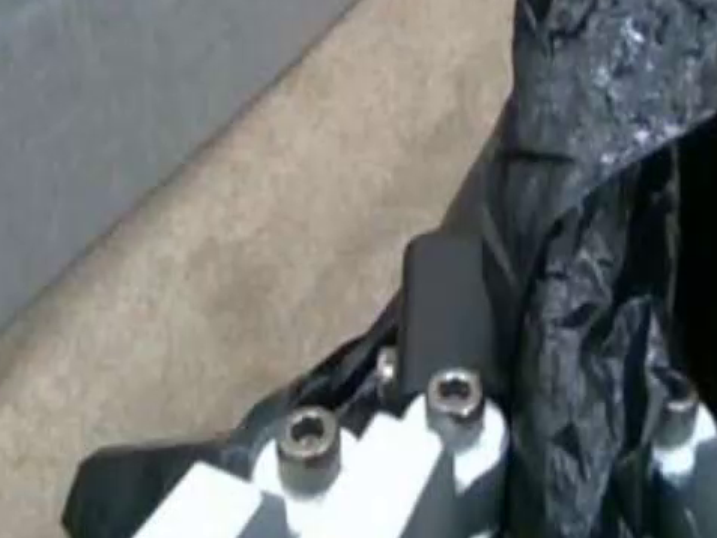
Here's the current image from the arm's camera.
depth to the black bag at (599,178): 10.3 cm.
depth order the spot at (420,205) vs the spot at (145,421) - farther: The spot at (420,205).
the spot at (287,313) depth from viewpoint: 56.5 cm.
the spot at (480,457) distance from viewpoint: 9.6 cm.
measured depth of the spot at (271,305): 56.8 cm.
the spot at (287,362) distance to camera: 54.5 cm.
